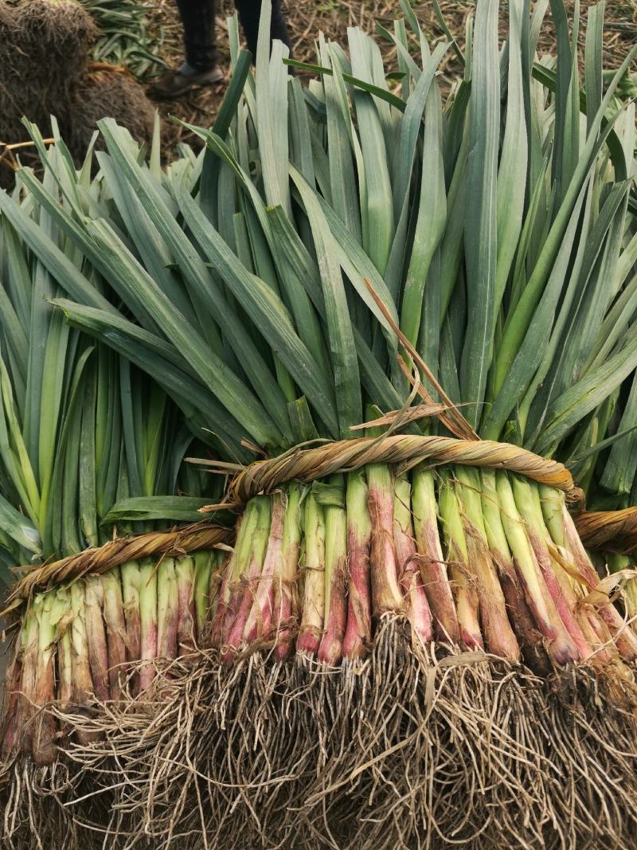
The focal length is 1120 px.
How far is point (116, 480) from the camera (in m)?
2.110
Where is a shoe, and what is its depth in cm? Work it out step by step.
Position in the image: (182, 83)
Endpoints: (148, 91), (223, 72)
Apparent size = √((223 - 148)² + (91 - 72)²) = 77 px
Actual size ≈ 24.0 cm
Depth = focal length × actual size / apparent size = 1120 × 24.0 / 77 = 349.1 cm
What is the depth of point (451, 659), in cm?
172.0
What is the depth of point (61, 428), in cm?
210.5
